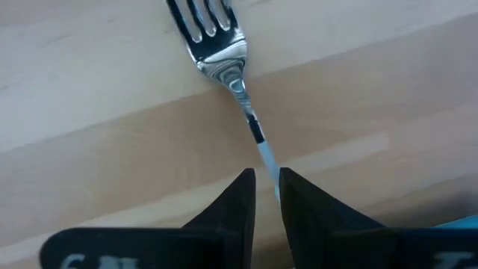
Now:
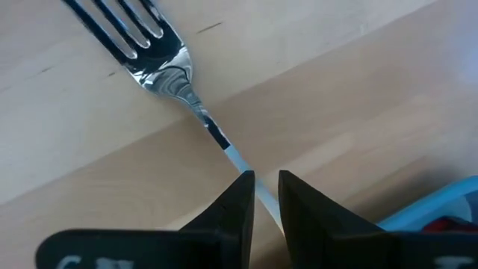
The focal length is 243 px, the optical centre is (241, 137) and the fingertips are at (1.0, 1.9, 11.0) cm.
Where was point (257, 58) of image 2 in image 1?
[301, 39]
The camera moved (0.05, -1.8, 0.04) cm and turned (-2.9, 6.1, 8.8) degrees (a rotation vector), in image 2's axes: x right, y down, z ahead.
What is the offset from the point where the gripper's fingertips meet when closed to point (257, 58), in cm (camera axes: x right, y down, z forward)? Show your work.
Match in image 1: (301, 39)
Lens distortion: small
Without the rotation = (301, 39) rotated by (2.9, -6.1, -8.8) degrees = (259, 20)
Parallax in y = 20 - 58 = -38 px
Pixels from centre = 20 - 137 = -117 px
Depth = (focal length * move down - pixels from centre * move ahead) / parallax = (243 * (-1.8) - (-117) * 0.04) / (-38) = (-437.4 - (-4.68)) / (-38) = -432.72 / (-38) = 11.4 cm
Right of the camera = (x - centre x) * depth / focal length = (257 - 241) * 11.4 / 243 = 0.8 cm
Down from the camera = (y - centre y) * depth / focal length = (58 - 137) * 11.4 / 243 = -3.7 cm
Offset = (right, down, depth) - fingertips = (0.8, -3.7, 11.4) - (1.0, 1.9, 11.0) = (-0.2, -5.6, 0.4) cm
Between the fingers? no
